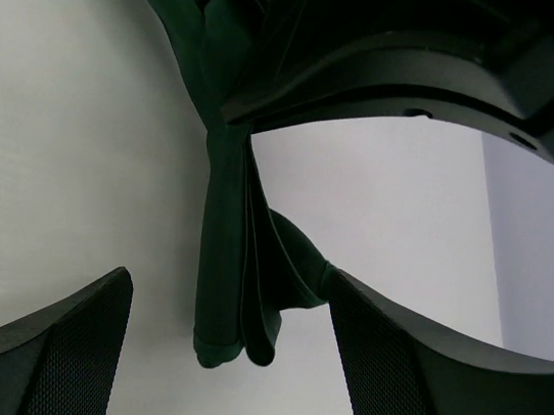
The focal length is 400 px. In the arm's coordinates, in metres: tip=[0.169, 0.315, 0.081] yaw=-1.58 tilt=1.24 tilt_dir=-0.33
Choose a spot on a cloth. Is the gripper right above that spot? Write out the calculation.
Cloth: at (260, 268)
Spot straight below the gripper: (136, 291)
Error right in the image ≈ 0.032 m
Error up in the image ≈ 0.009 m
Image right, in the arm's axes = (cos(yaw), sin(yaw)) = (cos(-1.58), sin(-1.58)) = (-0.009, -1.000)
Image up, in the arm's axes = (-sin(yaw), cos(yaw)) = (1.000, -0.009)
Move = error right × image right + error up × image up = 0.032 × (-0.009, -1.000) + 0.009 × (1.000, -0.009) = (0.009, -0.032) m
Goal = tip + move = (0.169, 0.315) + (0.009, -0.032) = (0.178, 0.283) m
Distance to move = √(0.009² + (-0.032)²) = 0.033 m
Lined up (within 0.02 m)? 0.033 ≥ 0.02, so no
